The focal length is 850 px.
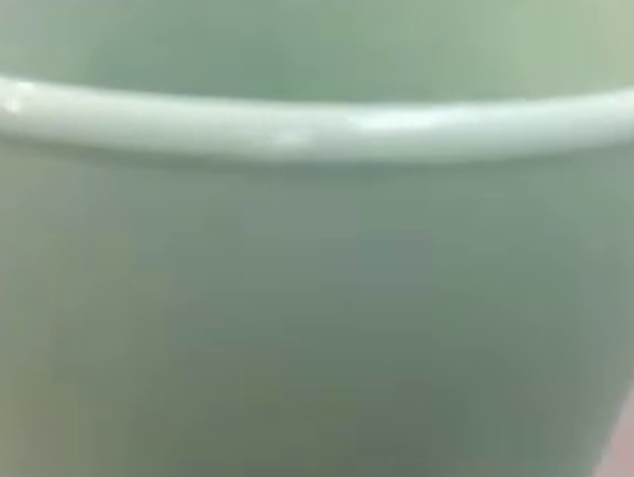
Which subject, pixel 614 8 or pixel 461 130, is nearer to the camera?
pixel 461 130

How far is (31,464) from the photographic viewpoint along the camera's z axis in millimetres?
62

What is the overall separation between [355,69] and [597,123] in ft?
0.208

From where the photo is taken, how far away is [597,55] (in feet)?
0.291

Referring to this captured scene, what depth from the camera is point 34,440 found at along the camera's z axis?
0.060m

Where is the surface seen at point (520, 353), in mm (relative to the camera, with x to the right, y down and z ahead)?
(14, 8, 57)

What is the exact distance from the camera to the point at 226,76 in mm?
111

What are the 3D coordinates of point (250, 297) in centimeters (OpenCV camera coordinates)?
(-0.4, 0.4, 5.1)

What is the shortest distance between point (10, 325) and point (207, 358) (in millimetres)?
14

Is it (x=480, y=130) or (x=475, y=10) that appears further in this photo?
(x=475, y=10)

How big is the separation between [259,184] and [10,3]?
58 mm

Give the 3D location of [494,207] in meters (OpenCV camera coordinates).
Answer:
(0.011, -0.002, 0.051)

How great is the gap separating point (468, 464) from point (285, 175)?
0.093ft

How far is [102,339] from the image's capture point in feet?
0.174

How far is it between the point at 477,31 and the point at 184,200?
2.55 inches

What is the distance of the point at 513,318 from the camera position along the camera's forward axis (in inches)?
2.17

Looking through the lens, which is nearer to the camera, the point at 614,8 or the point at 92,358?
the point at 92,358

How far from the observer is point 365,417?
56 millimetres

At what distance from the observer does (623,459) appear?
339mm

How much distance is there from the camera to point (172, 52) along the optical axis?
0.107 meters
